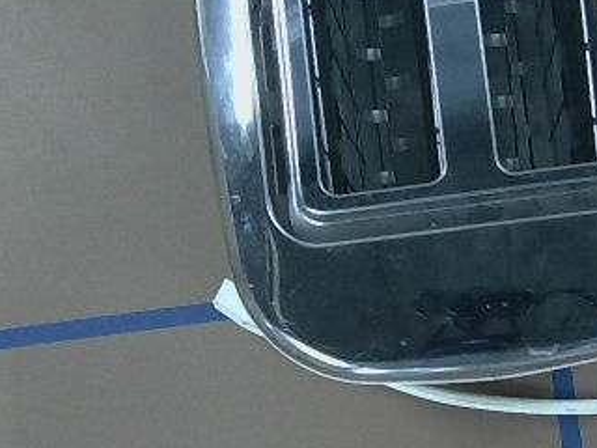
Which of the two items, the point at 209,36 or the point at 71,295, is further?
the point at 71,295

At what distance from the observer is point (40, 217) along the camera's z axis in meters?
0.479

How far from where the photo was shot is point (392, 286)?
25.1 centimetres

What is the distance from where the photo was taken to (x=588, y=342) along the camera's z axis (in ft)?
0.786

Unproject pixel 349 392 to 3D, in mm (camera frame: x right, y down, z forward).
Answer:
(25, 85, 431)

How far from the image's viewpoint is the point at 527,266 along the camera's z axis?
244mm

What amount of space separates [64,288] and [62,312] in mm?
13

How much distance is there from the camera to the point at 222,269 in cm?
45.5

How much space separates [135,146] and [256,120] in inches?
8.62

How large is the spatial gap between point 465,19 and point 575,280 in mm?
85

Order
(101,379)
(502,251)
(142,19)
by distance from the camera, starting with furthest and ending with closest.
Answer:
1. (142,19)
2. (101,379)
3. (502,251)

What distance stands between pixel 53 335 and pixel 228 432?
0.106 m

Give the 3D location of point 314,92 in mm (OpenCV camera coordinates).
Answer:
(5, -41, 280)

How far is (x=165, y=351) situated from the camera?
45.3 cm

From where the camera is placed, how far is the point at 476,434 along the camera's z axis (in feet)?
1.360

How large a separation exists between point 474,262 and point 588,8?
9.7 centimetres

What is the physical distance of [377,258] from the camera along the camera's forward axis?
0.253 meters

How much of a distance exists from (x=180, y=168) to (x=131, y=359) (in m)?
0.102

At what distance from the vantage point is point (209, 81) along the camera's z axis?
0.275 meters

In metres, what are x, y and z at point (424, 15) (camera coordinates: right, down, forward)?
(0.039, -0.063, 0.269)

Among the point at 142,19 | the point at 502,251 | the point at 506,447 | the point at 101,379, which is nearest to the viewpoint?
the point at 502,251

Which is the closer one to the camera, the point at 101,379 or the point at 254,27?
the point at 254,27
